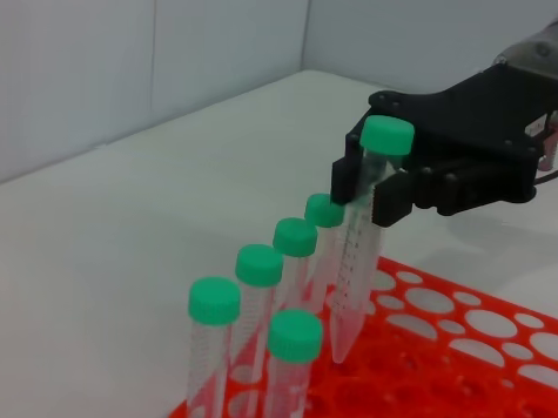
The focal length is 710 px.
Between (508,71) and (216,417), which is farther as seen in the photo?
(508,71)

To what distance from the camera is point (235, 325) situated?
0.326 meters

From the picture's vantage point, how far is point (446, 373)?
37.0 centimetres

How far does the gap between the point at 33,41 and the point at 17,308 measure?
0.251 meters

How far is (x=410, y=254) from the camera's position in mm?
599

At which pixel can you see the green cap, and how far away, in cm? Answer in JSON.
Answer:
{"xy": [388, 134], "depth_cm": 33.6}

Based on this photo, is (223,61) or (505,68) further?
(223,61)

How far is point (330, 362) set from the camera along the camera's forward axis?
36.8 cm

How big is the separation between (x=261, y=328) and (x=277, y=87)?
689mm

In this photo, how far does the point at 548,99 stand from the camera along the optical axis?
0.407 m

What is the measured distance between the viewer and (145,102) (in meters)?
0.760

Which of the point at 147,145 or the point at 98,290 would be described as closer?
the point at 98,290

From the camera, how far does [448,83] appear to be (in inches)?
39.65

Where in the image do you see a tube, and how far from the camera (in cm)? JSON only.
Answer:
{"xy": [364, 234], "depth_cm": 35.7}

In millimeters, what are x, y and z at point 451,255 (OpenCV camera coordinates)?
(144, 39, 607)

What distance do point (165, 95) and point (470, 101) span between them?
46.0cm

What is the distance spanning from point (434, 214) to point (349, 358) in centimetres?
33.2

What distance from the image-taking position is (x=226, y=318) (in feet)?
0.930

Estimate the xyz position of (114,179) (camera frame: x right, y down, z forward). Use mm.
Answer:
(-150, -27, 648)
